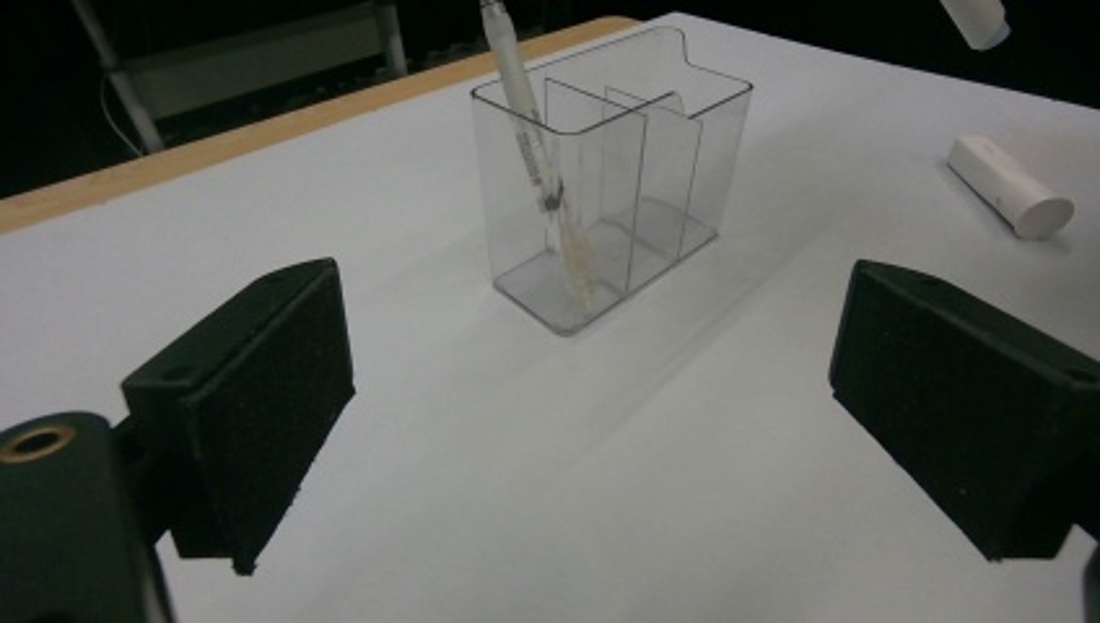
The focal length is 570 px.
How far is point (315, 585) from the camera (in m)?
0.185
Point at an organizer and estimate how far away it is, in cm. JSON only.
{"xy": [649, 157], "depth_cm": 23.6}
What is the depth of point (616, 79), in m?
0.285
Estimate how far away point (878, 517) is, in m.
0.198
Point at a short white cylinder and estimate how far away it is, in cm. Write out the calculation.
Position in the image: (1013, 188)
Edge pixels: (991, 208), (1022, 166)
Size in pixels = √((1022 − 991)² + (208 − 166)²) = 52 px
Real size ≈ 2.9 cm
Depth = focal length × real size / size in pixels = 570 × 2.9 / 52 = 31.8 cm
